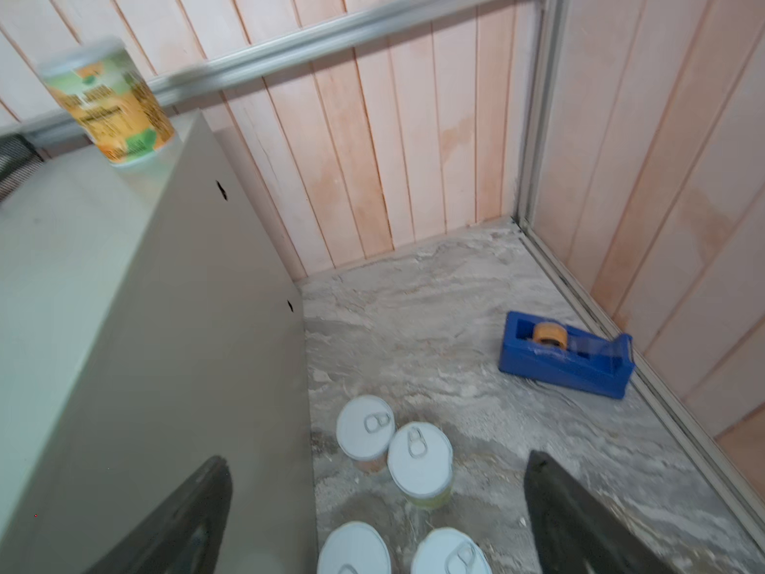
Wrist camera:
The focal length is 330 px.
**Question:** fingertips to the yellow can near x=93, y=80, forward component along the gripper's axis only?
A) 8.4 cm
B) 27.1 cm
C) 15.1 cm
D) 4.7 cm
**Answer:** B) 27.1 cm

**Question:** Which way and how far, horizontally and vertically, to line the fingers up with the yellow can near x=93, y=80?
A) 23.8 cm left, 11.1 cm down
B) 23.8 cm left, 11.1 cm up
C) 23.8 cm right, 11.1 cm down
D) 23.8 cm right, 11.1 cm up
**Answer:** B) 23.8 cm left, 11.1 cm up

